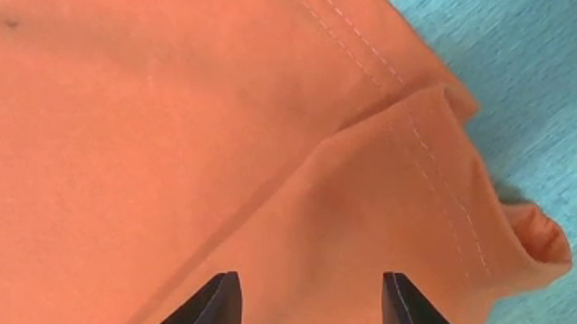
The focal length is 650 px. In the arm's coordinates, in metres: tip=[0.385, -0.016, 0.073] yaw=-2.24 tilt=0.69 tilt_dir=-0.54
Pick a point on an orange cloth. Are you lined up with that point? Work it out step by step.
Orange cloth: pixel (106, 81)
Going straight down, the gripper lands at: (335, 230)
Gap right in the image ≈ -0.071 m
Gap up in the image ≈ 0.047 m
Image right, in the arm's axes = (cos(yaw), sin(yaw)) = (cos(-2.24), sin(-2.24)) = (-0.620, -0.784)
Image up, in the arm's axes = (-sin(yaw), cos(yaw)) = (0.784, -0.620)
Move = gap right × image right + gap up × image up = -0.071 × (-0.620, -0.784) + 0.047 × (0.784, -0.620) = (0.081, 0.027) m
New position = tip + move = (0.385, -0.016) + (0.081, 0.027) = (0.466, 0.011) m
Distance to move = √(0.081² + 0.027²) = 0.085 m
Lined up (within 0.02 m)? 0.085 ≥ 0.02, so no
